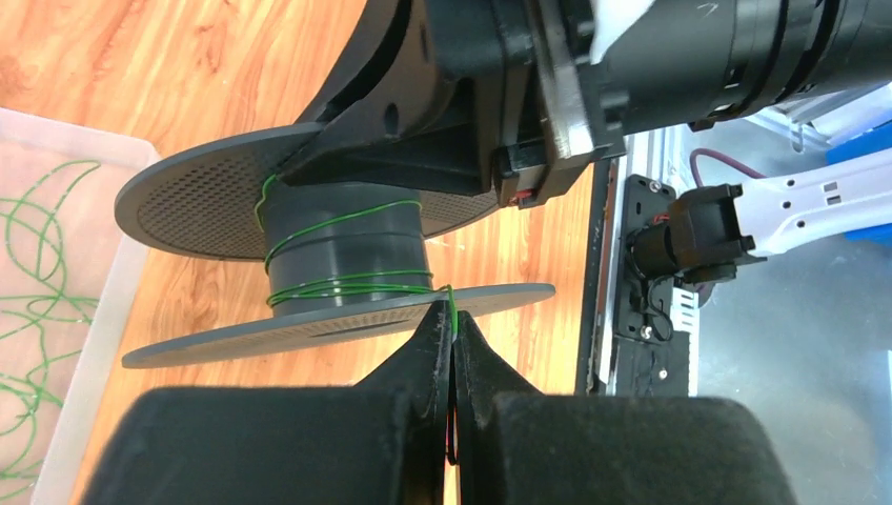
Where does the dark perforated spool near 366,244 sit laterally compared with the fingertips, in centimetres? Left: 3.8 centimetres
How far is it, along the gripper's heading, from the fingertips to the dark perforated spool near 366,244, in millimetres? 49 millimetres
